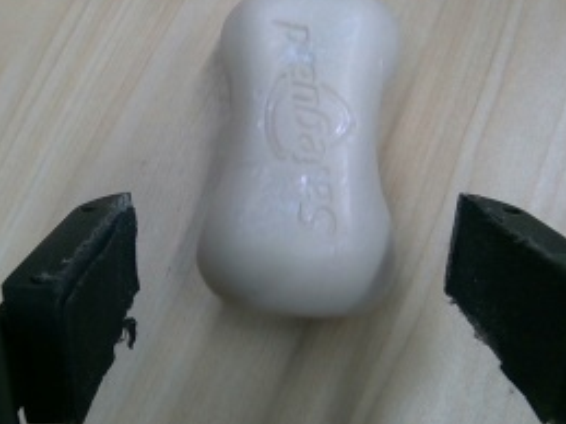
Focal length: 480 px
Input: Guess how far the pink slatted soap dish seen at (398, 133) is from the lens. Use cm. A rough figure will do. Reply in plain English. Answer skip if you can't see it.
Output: skip
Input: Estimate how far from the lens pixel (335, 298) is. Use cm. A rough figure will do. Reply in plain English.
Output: Measured from the camera, pixel (335, 298) is 11 cm away.
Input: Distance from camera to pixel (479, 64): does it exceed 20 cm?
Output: No.
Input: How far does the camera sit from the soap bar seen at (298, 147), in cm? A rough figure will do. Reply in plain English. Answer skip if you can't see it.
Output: The image puts the soap bar seen at (298, 147) at a depth of 12 cm.
